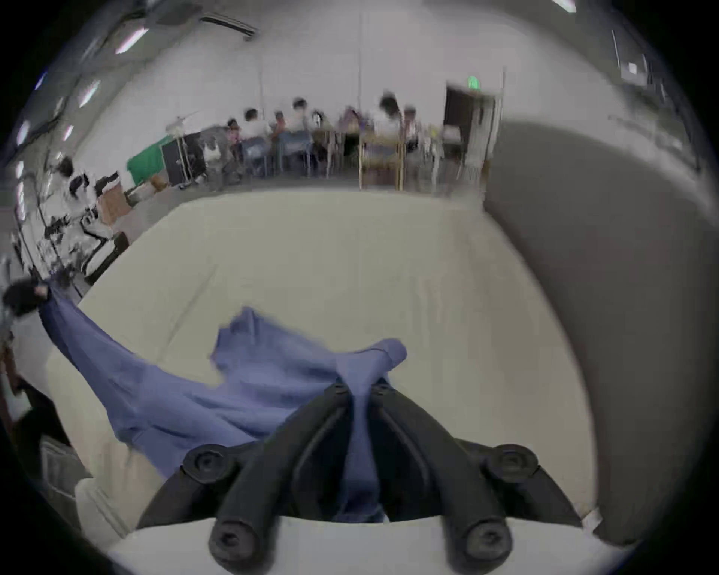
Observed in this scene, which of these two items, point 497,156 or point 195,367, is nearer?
point 195,367

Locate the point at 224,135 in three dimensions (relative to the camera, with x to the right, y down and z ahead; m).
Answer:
(-2.178, -2.475, 2.411)

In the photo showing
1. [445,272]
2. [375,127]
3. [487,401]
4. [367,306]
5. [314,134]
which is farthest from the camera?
[314,134]

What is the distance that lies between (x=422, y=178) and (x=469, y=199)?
3.585ft

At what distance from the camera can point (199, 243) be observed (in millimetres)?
709

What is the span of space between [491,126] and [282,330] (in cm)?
699.5

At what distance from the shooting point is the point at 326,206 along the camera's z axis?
37.87 inches

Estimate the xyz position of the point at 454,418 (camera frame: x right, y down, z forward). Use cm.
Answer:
(16.9, 23.3, 31.0)

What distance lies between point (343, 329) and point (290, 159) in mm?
3124

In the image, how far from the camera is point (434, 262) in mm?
647

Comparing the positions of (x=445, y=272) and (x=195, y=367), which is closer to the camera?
(x=195, y=367)

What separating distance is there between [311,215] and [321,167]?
2.768 meters

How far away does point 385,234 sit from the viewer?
0.765 m

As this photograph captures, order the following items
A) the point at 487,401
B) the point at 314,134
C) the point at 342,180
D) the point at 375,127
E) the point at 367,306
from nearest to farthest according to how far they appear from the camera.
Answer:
the point at 487,401, the point at 367,306, the point at 375,127, the point at 314,134, the point at 342,180

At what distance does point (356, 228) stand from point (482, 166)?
6.499 m

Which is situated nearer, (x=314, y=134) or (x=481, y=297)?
(x=481, y=297)

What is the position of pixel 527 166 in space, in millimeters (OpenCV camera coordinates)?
(649, -467, 562)

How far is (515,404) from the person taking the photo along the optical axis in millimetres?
315

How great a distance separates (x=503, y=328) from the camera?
458mm

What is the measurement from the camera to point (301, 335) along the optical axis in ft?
1.420

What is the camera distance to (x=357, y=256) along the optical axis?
2.130ft

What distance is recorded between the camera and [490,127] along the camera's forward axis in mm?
4083

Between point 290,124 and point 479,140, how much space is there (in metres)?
5.473
